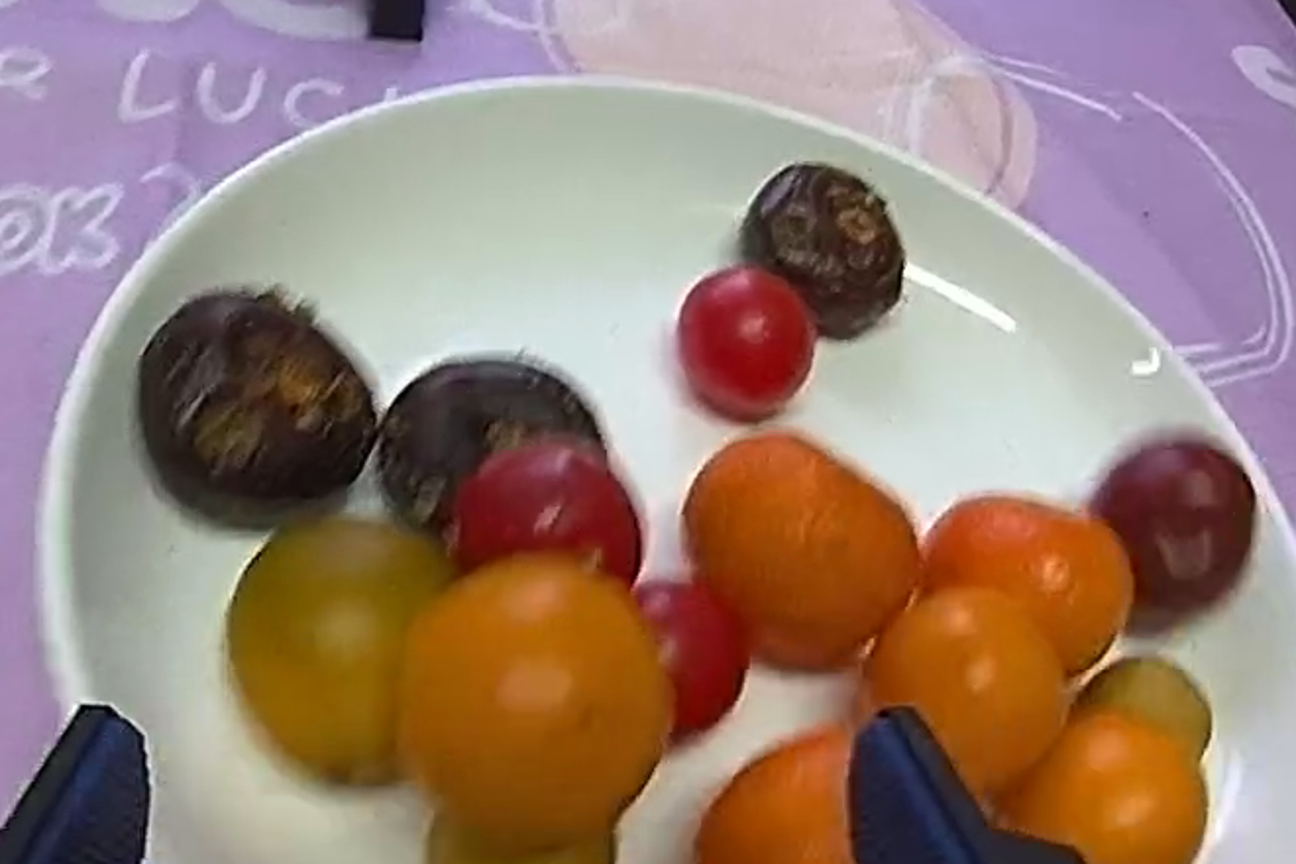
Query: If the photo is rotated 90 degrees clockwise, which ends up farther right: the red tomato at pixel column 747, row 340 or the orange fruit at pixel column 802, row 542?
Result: The red tomato
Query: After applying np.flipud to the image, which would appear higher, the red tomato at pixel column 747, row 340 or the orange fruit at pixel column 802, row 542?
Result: The orange fruit
